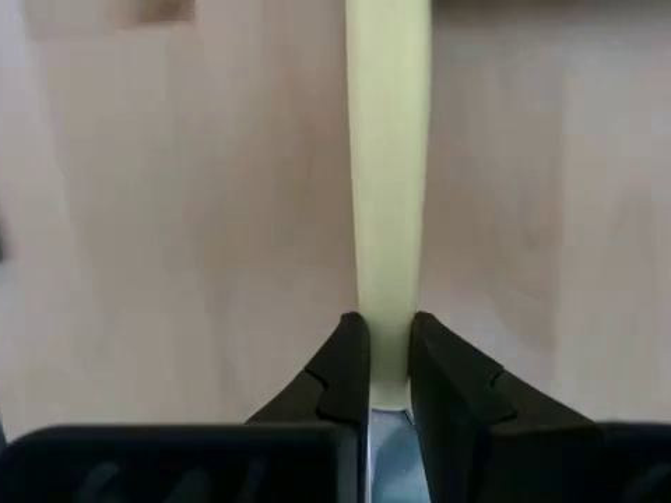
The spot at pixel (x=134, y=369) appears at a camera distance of 148 mm.
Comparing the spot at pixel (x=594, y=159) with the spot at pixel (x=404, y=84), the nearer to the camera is the spot at pixel (x=404, y=84).
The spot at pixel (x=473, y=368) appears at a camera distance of 75 mm.
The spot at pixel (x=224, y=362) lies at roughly 145 mm from the camera.
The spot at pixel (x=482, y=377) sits 71 mm from the camera.
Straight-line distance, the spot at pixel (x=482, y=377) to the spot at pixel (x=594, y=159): 81 mm.
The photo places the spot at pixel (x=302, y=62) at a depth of 119 mm.
